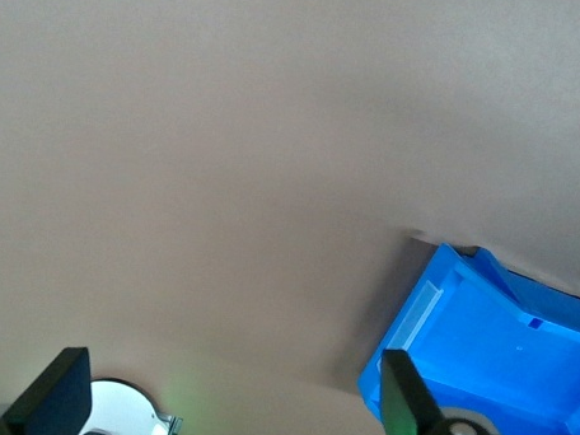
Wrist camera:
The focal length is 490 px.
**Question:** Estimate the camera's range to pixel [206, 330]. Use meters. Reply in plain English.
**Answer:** Relative to the camera, pixel [206, 330] sits at a depth of 0.644 m.

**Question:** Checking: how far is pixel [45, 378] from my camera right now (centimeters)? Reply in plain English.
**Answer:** Pixel [45, 378] sits 12.9 cm from the camera.

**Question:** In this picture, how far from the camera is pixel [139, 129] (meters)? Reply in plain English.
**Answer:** Pixel [139, 129] sits 0.533 m from the camera.

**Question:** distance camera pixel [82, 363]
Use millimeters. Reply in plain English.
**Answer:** Seen from the camera, pixel [82, 363] lies at a depth of 145 mm.

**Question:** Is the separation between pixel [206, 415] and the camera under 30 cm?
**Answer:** no

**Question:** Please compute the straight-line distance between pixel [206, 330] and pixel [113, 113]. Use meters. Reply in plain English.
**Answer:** Pixel [206, 330] and pixel [113, 113] are 0.298 m apart.

